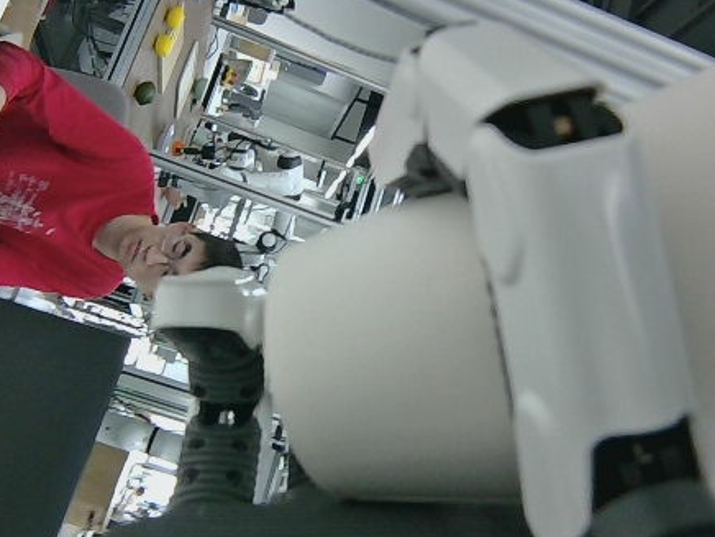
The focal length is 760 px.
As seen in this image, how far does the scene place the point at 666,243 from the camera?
0.09m

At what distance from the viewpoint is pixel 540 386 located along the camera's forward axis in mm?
74

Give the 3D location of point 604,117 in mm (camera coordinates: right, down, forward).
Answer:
(25, -15, 76)

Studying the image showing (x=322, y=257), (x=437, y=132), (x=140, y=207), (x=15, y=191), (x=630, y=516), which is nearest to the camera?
(x=630, y=516)

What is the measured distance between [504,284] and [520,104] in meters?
0.02

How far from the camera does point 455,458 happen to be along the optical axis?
0.322ft

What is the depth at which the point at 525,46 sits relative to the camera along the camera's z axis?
92 mm

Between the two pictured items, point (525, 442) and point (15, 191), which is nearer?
point (525, 442)

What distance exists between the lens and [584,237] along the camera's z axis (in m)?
0.07

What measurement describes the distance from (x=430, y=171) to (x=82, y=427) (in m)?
0.61

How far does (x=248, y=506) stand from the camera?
0.09 m

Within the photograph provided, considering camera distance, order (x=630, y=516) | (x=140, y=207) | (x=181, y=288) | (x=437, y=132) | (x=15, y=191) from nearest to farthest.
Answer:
(x=630, y=516), (x=437, y=132), (x=181, y=288), (x=15, y=191), (x=140, y=207)

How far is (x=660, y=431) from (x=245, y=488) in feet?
0.35

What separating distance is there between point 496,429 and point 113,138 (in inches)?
56.31

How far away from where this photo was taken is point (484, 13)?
2.004 ft

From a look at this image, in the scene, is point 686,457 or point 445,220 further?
point 445,220

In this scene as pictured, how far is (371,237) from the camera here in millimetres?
109

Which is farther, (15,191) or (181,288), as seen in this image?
(15,191)

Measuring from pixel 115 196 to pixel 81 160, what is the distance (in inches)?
3.49

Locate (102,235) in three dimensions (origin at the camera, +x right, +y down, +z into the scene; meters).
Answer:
(-0.474, -0.061, 1.410)

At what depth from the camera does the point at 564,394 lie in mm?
71

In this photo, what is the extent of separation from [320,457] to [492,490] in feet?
0.08

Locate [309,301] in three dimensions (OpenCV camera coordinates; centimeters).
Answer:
(-0.7, 0.5, 10.8)
